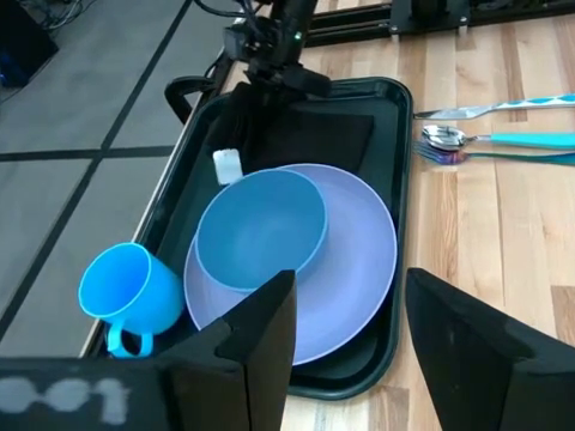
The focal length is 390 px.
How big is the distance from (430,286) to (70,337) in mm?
1809

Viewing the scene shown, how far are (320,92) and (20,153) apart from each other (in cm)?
260.8

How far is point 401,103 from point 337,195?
0.178m

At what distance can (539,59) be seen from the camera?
523mm

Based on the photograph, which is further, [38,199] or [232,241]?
[38,199]

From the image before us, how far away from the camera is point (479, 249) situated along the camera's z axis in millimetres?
408

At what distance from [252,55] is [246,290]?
1.088ft

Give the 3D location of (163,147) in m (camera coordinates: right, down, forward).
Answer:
(-0.640, -0.352, 2.079)

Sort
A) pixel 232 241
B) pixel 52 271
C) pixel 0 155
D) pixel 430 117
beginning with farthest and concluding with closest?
pixel 0 155
pixel 52 271
pixel 430 117
pixel 232 241

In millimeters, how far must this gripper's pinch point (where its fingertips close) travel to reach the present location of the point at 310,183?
329

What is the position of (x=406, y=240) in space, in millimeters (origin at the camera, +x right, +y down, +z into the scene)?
(137, 28, 435)

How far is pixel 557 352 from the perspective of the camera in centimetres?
5.8

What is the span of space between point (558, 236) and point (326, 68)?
0.443 m

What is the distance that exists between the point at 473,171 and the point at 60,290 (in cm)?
181.0

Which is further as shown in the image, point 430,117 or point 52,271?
point 52,271

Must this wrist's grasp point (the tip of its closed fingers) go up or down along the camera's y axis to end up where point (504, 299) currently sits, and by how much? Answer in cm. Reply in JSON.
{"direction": "down", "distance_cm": 6.5}

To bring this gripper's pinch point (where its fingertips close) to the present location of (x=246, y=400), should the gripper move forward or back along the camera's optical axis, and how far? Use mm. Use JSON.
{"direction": "back", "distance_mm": 51}

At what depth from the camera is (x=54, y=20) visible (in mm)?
3497

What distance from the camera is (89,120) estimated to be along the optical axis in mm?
2469

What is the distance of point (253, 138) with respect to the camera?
0.593m

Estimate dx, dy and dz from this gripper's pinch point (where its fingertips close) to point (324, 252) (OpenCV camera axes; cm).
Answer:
(2.0, 1.8, 29.8)

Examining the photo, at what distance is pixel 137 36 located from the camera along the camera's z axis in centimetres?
291.2

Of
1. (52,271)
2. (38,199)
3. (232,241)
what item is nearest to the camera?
(232,241)

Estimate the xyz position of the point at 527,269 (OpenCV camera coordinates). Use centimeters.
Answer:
(24.8, 5.6, 37.9)

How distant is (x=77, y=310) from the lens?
1655mm

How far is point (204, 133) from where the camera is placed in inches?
26.01

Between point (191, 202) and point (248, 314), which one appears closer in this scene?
point (248, 314)
